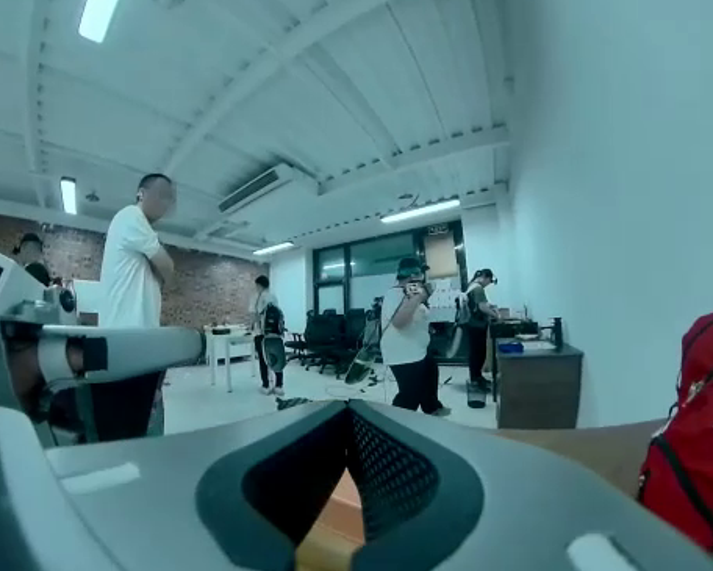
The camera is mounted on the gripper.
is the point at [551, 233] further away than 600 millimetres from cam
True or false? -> True
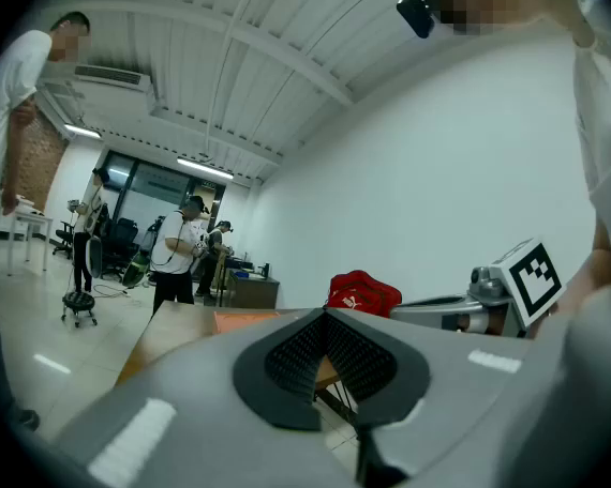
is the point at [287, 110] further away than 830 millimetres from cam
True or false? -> True
